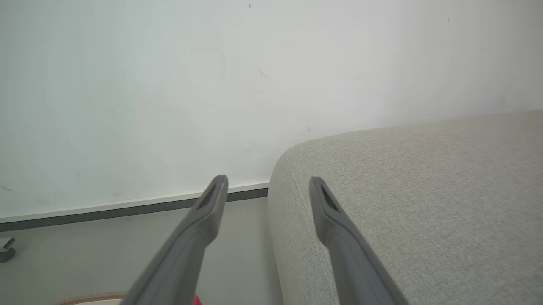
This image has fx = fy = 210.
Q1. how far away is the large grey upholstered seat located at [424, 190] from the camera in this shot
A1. Approx. 24.4 cm

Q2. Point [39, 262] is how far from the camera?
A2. Approx. 59.6 cm

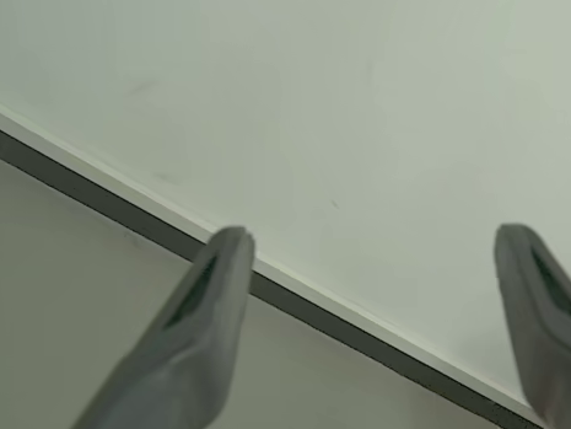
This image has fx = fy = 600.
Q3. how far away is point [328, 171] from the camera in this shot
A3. Approx. 75.5 cm

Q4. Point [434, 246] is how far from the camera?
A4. Approx. 80.1 cm

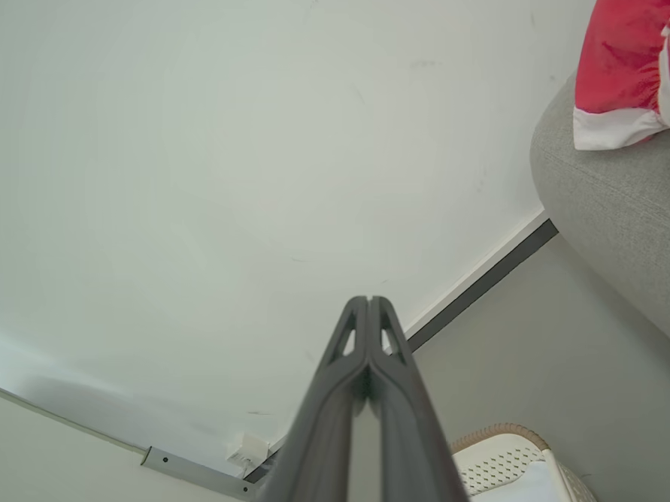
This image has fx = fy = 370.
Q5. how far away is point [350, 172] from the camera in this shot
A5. Approx. 68.4 cm

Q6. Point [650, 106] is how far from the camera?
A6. Approx. 22.0 cm

